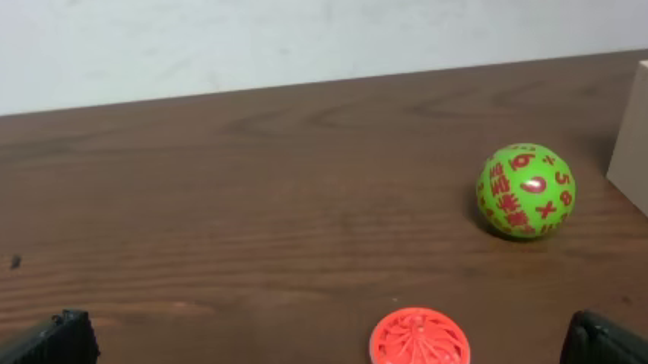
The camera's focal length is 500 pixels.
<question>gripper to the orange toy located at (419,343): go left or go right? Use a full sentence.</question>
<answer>From the hand's current position, the orange toy located at (419,343) is to the right.</answer>
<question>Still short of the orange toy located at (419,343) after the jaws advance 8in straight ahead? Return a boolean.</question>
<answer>false</answer>
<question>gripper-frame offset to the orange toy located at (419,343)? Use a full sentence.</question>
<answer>In the end effector's own frame, reaching the orange toy located at (419,343) takes a move of 2.1in right, 5.0in down and 4.8in forward.</answer>
